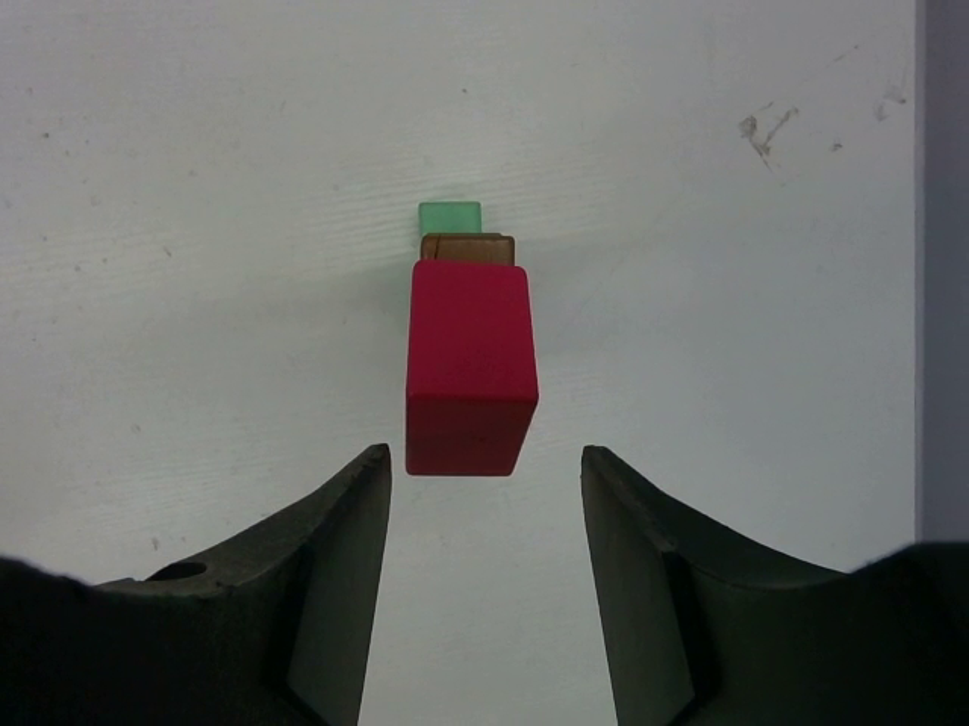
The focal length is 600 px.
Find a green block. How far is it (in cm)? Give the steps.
Position in the image: (450, 215)
Edge pixels: (418, 219), (480, 219)
Size in the image = 480 − 418 = 62 px
Physical size ≈ 3.0 cm
Distance = focal length × physical size ÷ size in the image = 600 × 3.0 ÷ 62 = 29.0 cm
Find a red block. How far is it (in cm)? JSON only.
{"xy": [471, 356], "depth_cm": 13.8}
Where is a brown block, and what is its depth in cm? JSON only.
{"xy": [467, 247], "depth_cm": 18.4}
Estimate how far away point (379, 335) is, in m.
0.318
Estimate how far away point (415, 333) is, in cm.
14.1
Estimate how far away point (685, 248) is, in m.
0.331
